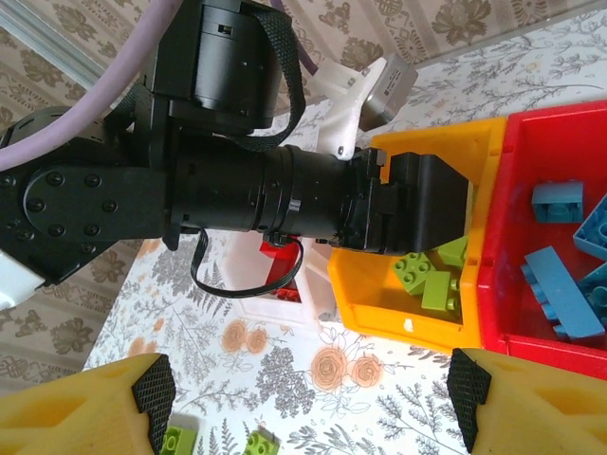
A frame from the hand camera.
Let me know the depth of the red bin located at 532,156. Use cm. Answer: about 28.2 cm
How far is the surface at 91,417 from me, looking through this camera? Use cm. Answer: about 6.2 cm
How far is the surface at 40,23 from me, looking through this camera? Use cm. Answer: about 65.0 cm
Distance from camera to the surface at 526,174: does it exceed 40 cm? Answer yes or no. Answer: no
